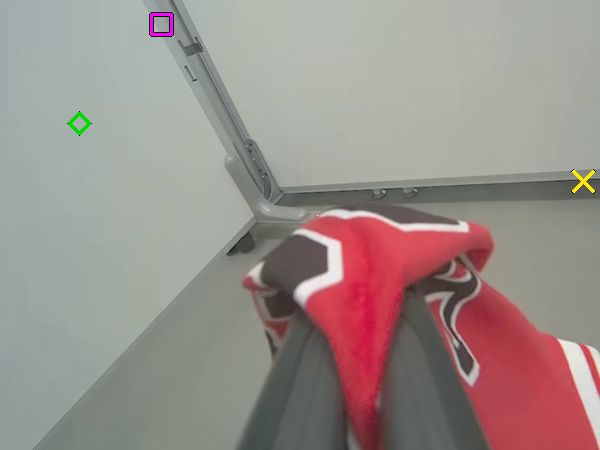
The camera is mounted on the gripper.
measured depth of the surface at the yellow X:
80.0 cm.
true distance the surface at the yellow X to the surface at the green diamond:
96.7 cm.
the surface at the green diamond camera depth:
75.8 cm.
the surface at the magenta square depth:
85.2 cm.
